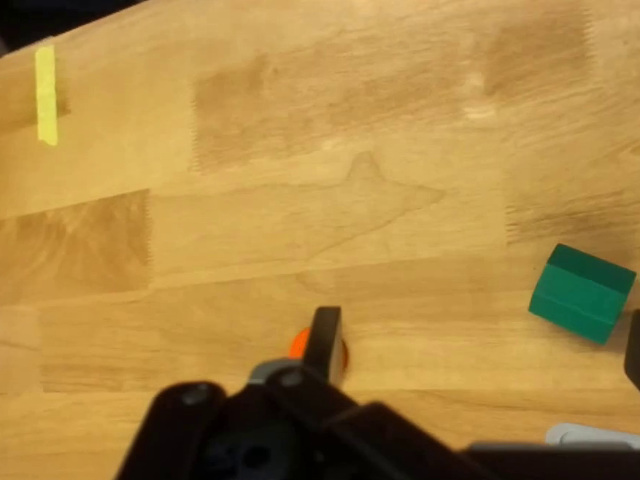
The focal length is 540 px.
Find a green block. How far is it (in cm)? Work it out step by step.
Pixel: (581, 293)
Edges: (566, 330), (596, 257)
Size in pixels = √((596 - 566)² + (330 - 257)²) = 79 px
Physical size ≈ 3.7 cm
Distance = focal length × physical size / size in pixels = 540 × 3.7 / 79 = 25.3 cm
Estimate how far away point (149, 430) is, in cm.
9.7
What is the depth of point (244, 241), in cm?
36.9
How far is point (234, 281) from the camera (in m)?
0.371
